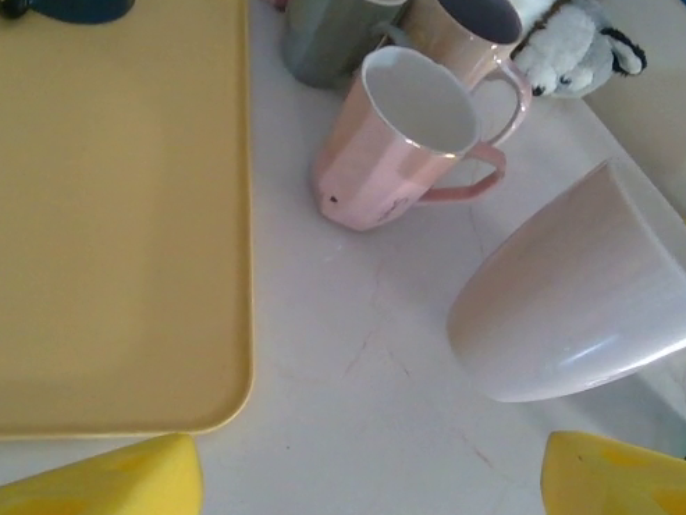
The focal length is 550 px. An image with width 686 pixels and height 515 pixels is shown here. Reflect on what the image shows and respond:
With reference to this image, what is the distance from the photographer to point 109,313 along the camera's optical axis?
30.3cm

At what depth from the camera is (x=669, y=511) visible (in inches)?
2.67

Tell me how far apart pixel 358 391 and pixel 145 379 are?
0.417 ft

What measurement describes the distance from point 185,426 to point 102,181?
0.157m

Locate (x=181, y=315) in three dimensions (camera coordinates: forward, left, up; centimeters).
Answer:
(31.9, 9.3, -3.3)

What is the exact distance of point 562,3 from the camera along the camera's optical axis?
1.777 ft

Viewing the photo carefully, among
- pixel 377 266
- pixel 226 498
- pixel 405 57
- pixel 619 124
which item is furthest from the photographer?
pixel 619 124

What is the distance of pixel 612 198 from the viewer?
194 millimetres

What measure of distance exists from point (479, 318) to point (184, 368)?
163 mm

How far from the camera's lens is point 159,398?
292 millimetres

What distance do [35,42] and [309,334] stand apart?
10.38 inches

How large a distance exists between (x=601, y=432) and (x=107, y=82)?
44.0 cm

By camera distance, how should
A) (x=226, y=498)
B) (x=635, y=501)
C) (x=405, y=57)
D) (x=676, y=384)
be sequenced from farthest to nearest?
(x=676, y=384) → (x=405, y=57) → (x=226, y=498) → (x=635, y=501)

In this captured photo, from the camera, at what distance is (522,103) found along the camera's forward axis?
16.40 inches

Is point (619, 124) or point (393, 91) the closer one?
point (393, 91)

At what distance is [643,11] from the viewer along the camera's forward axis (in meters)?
0.611

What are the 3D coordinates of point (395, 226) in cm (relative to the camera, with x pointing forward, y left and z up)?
(42.3, -4.1, 2.4)

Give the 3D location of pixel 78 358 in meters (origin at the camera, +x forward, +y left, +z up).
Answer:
(0.286, 0.136, -0.052)

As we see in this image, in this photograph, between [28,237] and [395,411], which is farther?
[395,411]

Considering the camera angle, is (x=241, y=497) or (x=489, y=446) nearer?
(x=241, y=497)

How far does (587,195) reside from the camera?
204mm

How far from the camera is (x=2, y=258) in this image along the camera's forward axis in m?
0.294

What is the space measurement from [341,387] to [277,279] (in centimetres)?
8.1
